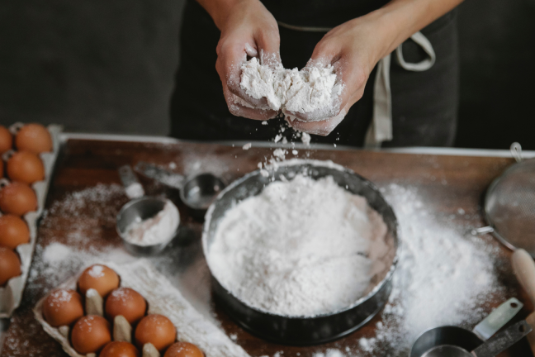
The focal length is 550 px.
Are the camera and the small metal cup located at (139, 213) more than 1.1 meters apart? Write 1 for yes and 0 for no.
0
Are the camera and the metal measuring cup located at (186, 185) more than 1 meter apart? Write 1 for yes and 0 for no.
0
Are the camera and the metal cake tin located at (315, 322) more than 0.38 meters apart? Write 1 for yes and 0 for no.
1
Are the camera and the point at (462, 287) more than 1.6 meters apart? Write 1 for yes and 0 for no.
0
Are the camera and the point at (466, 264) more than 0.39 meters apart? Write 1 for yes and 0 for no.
1
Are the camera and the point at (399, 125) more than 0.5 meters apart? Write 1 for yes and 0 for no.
1
